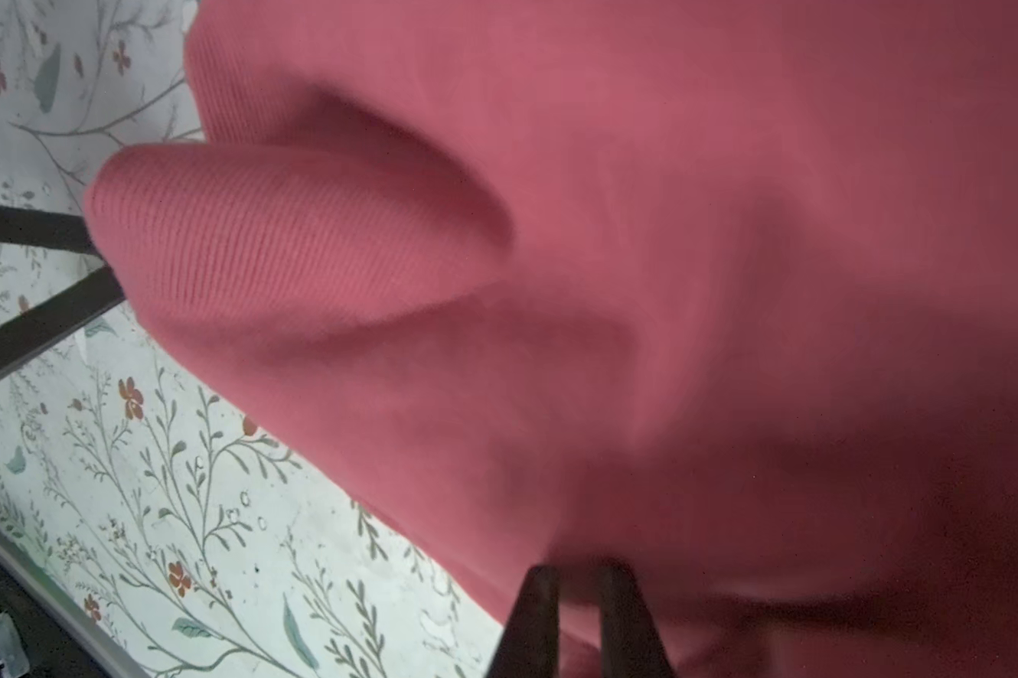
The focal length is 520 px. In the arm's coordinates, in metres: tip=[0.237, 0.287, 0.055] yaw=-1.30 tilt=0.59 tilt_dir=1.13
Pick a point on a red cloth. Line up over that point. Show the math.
Red cloth: pixel (731, 97)
Where the gripper would land: (590, 577)
Gap right in the picture ≈ 0.025 m
Gap up in the picture ≈ 0.080 m
Picture right, in the arm's axes = (cos(yaw), sin(yaw)) = (cos(-1.30), sin(-1.30)) = (0.267, -0.964)
Picture up, in the arm's axes = (-sin(yaw), cos(yaw)) = (0.964, 0.267)
Move = gap right × picture right + gap up × picture up = 0.025 × (0.267, -0.964) + 0.080 × (0.964, 0.267) = (0.084, -0.003) m
New position = tip + move = (0.237, 0.287) + (0.084, -0.003) = (0.321, 0.284) m
Distance to move = √(0.084² + (-0.003)²) = 0.084 m
Already lined up (within 0.02 m)? 0.084 ≥ 0.02, so no
